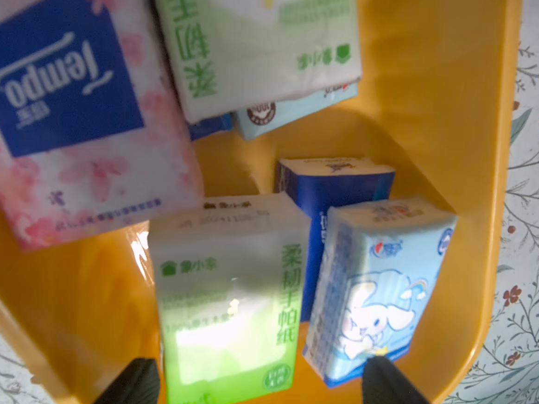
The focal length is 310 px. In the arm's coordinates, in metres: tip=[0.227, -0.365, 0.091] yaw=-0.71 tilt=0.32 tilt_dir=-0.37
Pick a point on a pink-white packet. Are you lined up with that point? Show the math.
Pink-white packet: at (16, 6)
Going straight down, the gripper lands at: (245, 345)
Gap right in the image ≈ -0.046 m
Gap up in the image ≈ 0.092 m
Image right, in the arm's axes = (cos(yaw), sin(yaw)) = (cos(-0.71), sin(-0.71)) = (0.758, -0.652)
Image up, in the arm's axes = (-sin(yaw), cos(yaw)) = (0.652, 0.758)
Move = gap right · image right + gap up · image up = -0.046 · (0.758, -0.652) + 0.092 · (0.652, 0.758) = (0.025, 0.100) m
Target = tip + move = (0.227, -0.365) + (0.025, 0.100) = (0.252, -0.265) m
Length of the move = √(0.025² + 0.100²) = 0.103 m
Lined up (within 0.02 m)? 0.103 ≥ 0.02, so no
